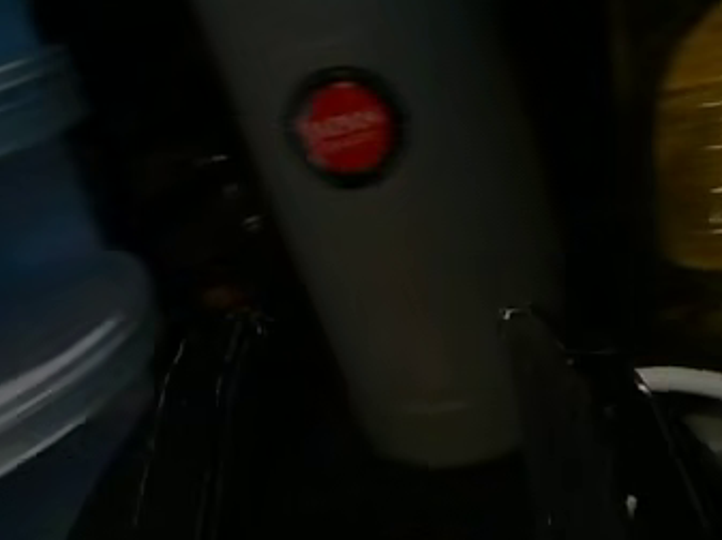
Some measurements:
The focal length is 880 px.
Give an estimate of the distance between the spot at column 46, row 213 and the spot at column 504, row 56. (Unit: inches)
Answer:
I get 9.4 in.
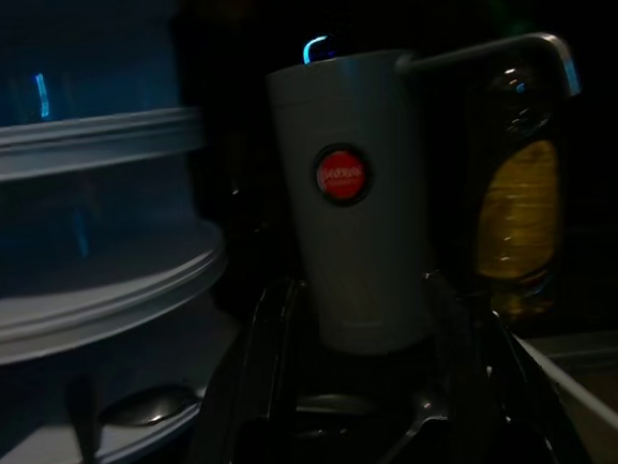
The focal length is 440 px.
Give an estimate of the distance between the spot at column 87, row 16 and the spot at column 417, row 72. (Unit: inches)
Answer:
I get 9.7 in.
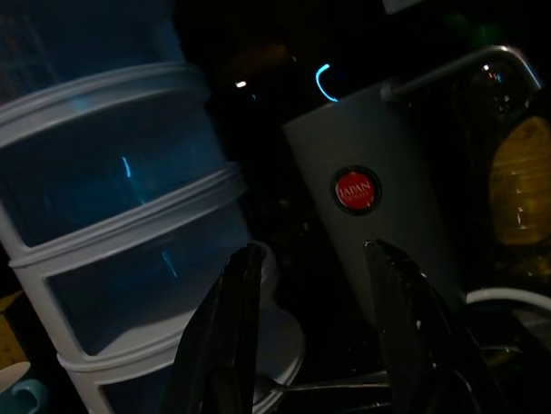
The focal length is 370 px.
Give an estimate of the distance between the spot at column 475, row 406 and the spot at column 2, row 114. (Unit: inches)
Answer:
I get 12.3 in.
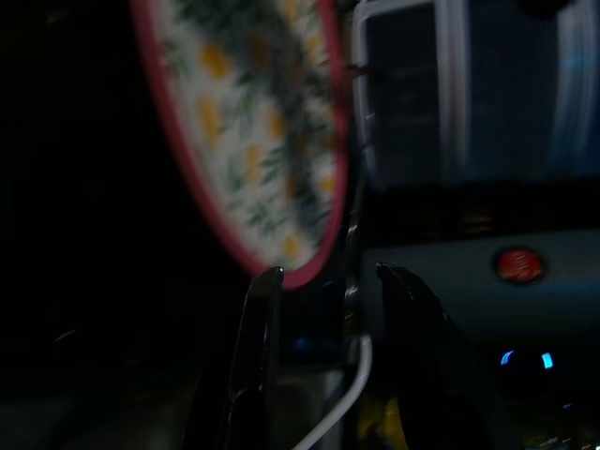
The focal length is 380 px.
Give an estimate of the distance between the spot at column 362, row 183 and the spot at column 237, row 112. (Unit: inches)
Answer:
I get 10.8 in.
